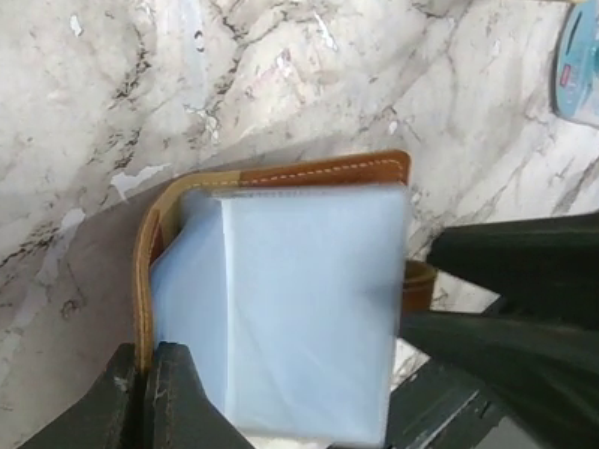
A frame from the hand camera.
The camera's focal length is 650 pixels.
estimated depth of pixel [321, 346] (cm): 18.9
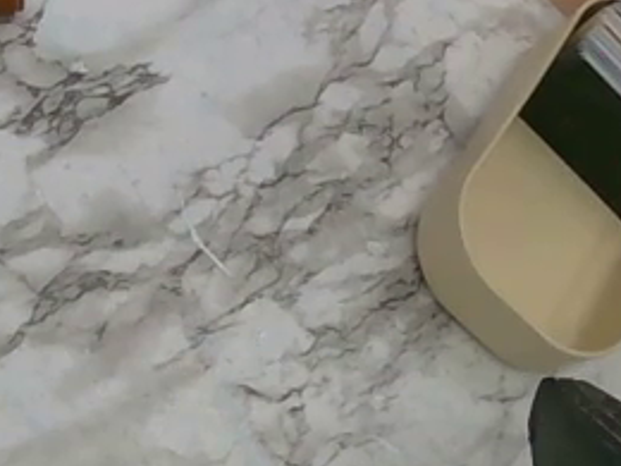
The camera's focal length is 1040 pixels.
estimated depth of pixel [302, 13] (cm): 47.8
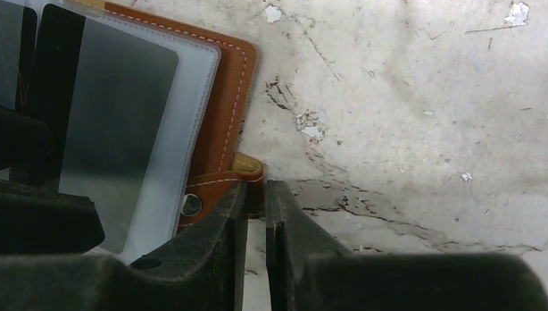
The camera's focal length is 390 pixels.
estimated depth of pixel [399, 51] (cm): 13.4
